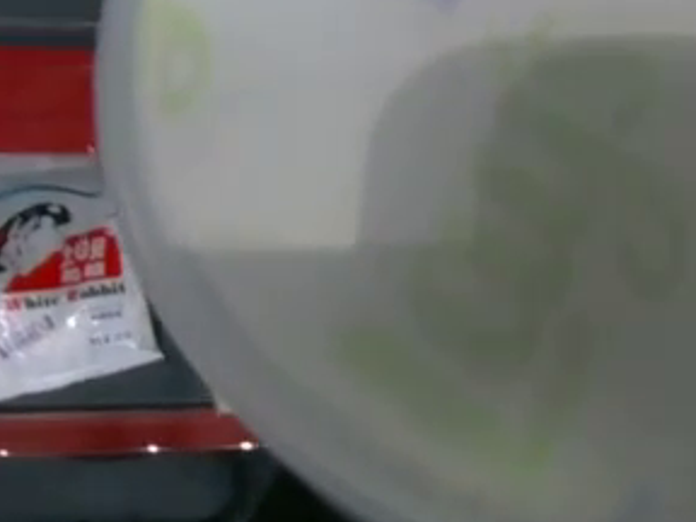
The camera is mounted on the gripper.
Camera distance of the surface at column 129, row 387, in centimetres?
Roughly 68.6 cm
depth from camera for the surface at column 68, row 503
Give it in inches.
Roughly 41.2 in
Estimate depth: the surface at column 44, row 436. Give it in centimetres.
Roughly 69.6 cm
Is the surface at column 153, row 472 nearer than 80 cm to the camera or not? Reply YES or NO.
NO
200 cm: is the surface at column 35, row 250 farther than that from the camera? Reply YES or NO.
NO
